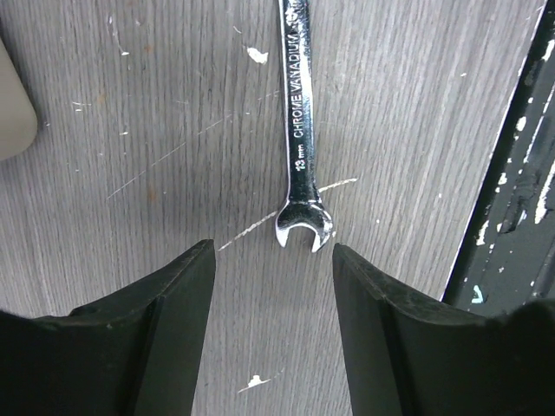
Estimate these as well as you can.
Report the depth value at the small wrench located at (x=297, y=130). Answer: Around 15.6 centimeters.
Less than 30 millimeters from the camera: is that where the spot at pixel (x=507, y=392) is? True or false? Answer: False.
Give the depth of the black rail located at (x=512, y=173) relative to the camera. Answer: Close to 16.3 centimeters.
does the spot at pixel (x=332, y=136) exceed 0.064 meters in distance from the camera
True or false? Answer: True.
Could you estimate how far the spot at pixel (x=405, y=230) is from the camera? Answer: Somewhere near 17.5 centimeters.
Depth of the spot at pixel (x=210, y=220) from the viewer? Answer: About 17.4 centimeters from the camera.
